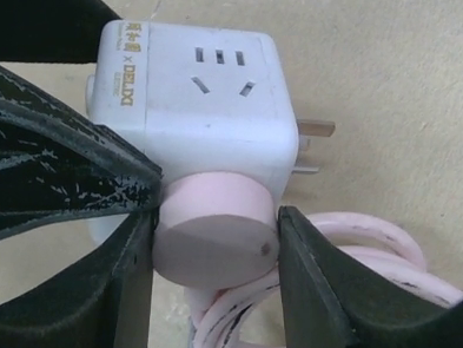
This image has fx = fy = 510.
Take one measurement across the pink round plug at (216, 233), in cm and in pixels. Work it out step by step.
Physical span ≈ 3.4 cm
Edge pixels: (216, 172), (216, 289)
Span in the image = 289 - 172 = 117 px
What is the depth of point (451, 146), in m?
0.187
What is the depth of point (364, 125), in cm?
20.0
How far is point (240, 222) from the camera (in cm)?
13.0
